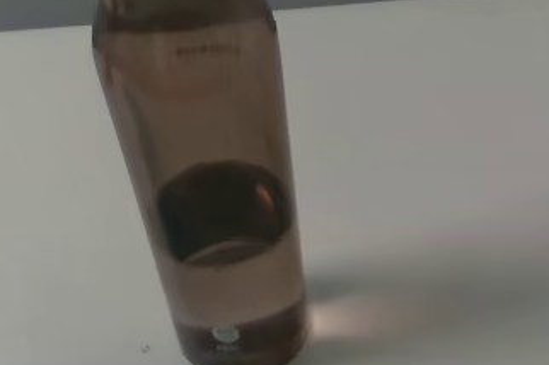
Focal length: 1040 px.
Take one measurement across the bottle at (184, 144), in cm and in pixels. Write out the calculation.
Physical size ≈ 5.1 cm
Opposite edges: (123, 151), (286, 134)
Size in the image = sqrt((286 - 123)^2 + (151 - 134)^2) = 164 px
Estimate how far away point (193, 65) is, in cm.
29.1
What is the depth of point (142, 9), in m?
0.280
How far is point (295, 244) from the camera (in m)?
0.375
